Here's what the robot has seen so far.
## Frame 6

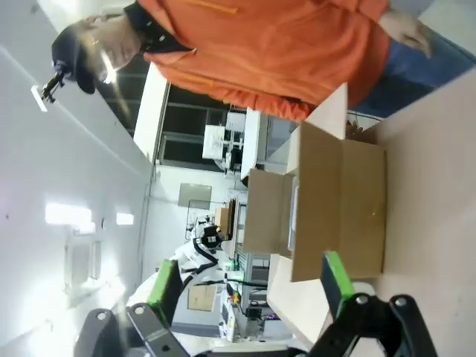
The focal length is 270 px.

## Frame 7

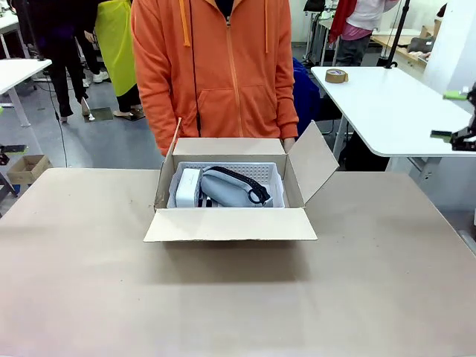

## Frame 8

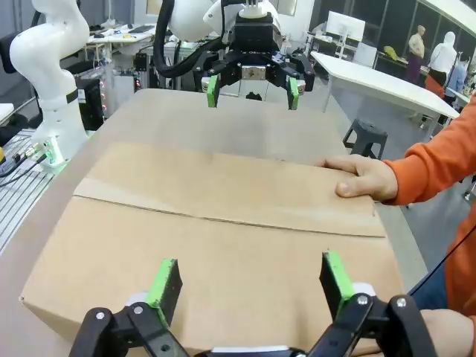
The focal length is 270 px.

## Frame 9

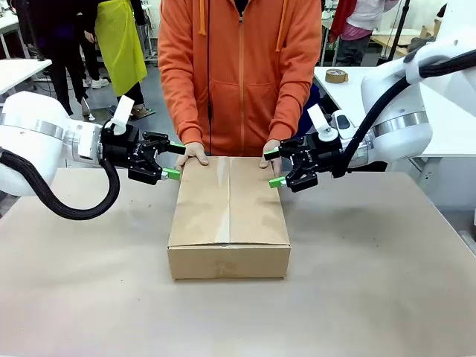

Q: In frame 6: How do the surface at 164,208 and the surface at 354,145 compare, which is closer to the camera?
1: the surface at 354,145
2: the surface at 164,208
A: 1
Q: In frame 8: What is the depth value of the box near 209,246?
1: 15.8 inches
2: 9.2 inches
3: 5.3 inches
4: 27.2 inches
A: 2
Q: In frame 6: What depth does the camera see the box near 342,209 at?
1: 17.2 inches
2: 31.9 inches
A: 1
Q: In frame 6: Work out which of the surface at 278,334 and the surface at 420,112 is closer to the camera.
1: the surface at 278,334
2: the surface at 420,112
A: 2
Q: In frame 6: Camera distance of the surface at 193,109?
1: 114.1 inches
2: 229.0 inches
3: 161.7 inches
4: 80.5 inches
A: 2
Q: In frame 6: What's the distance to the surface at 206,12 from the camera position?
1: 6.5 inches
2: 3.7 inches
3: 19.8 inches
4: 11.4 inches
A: 3
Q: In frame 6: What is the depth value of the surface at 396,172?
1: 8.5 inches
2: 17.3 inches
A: 2
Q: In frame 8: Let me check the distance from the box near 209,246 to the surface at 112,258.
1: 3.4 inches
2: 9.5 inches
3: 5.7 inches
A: 1
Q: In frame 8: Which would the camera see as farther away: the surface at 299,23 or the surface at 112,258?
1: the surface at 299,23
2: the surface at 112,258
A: 1
